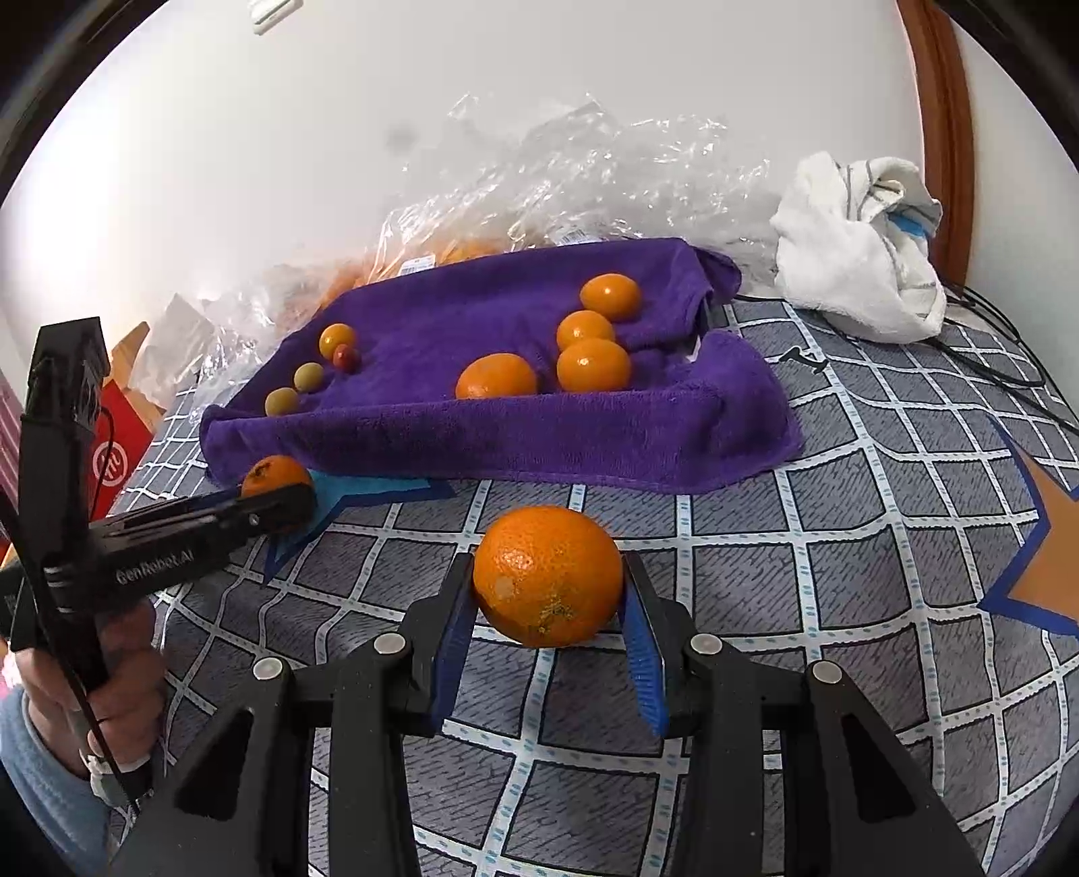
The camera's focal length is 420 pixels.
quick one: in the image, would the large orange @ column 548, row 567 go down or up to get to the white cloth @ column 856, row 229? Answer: up
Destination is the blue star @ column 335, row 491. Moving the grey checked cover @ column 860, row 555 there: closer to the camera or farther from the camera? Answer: farther
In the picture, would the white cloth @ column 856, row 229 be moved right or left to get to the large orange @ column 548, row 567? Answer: left
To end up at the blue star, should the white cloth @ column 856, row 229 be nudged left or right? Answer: left
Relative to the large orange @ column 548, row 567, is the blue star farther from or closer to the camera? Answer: farther
